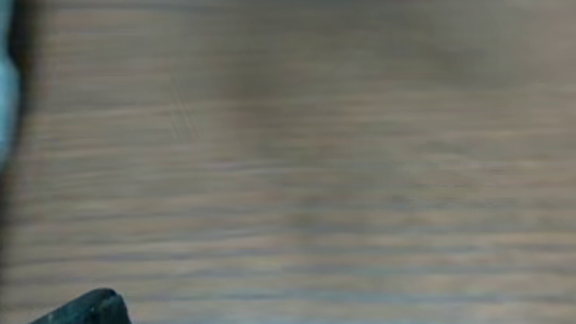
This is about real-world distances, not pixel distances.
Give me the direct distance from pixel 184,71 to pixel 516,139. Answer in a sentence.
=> My estimate is 18.2 centimetres.
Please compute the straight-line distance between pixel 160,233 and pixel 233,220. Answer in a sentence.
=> I get 3.5 centimetres.
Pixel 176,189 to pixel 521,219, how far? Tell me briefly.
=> About 17.9 centimetres, straight-line.
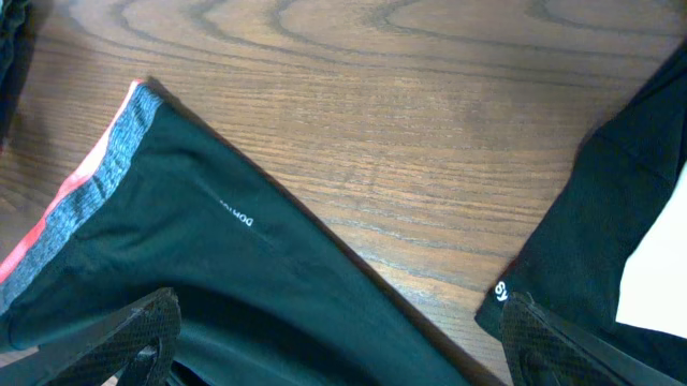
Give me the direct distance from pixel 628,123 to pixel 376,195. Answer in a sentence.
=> My estimate is 19.4 centimetres.
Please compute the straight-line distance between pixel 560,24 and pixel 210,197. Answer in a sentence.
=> I get 34.5 centimetres.
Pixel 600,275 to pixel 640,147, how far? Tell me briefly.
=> About 9.5 centimetres, straight-line.
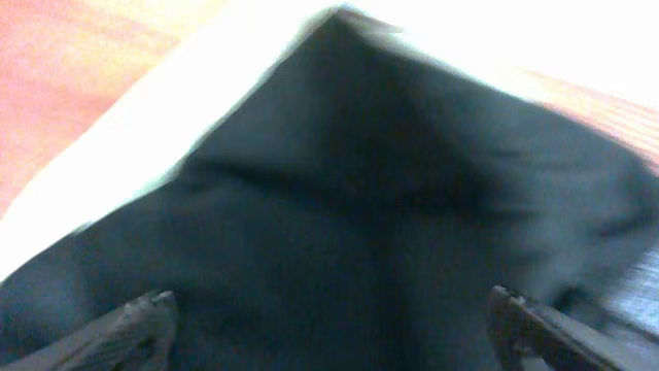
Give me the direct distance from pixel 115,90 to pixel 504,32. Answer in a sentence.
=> My estimate is 27.5 centimetres.
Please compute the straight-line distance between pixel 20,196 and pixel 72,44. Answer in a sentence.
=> I get 10.8 centimetres.
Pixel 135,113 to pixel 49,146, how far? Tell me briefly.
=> About 5.6 centimetres, straight-line.
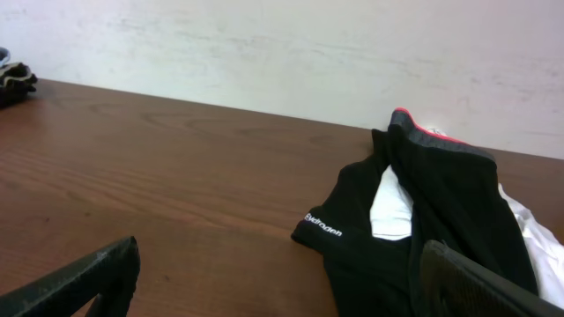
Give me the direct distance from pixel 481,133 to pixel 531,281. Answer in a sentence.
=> My estimate is 38.7 centimetres.
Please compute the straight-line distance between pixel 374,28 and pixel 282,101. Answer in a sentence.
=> I get 22.1 centimetres.
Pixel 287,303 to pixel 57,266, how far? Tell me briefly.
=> About 21.7 centimetres, straight-line.
